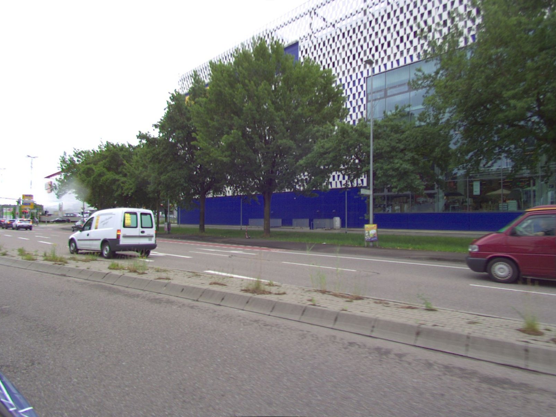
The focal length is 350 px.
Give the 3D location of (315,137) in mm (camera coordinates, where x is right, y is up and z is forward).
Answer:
(2789, 5094, 25724)

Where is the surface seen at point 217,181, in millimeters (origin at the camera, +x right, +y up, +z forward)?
(-6205, 2684, 35513)

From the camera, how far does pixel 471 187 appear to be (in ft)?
135

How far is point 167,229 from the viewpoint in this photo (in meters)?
12.1

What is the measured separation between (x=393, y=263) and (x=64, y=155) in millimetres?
57918

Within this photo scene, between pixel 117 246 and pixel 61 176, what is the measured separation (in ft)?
180

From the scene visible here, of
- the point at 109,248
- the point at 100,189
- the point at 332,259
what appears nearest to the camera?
the point at 109,248

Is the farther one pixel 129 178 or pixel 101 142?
pixel 101 142

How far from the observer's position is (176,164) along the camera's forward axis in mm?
34099

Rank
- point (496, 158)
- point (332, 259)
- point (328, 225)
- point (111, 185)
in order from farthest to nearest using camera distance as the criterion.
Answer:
point (111, 185)
point (328, 225)
point (496, 158)
point (332, 259)

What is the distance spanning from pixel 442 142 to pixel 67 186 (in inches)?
2202

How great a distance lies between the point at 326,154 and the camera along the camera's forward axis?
23637 mm

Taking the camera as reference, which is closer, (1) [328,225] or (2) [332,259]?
(2) [332,259]

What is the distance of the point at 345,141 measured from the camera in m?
21.1

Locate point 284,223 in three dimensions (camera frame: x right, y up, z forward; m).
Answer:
(0.88, -2.02, 47.68)

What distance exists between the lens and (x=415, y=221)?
3539 centimetres

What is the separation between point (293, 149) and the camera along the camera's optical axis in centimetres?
2416

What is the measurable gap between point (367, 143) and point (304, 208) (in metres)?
25.0

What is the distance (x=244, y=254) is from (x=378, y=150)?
1020 centimetres

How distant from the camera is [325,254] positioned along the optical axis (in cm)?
1664

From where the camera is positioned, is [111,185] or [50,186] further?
[50,186]

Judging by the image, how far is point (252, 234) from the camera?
123 ft

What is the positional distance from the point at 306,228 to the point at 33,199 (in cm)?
6052
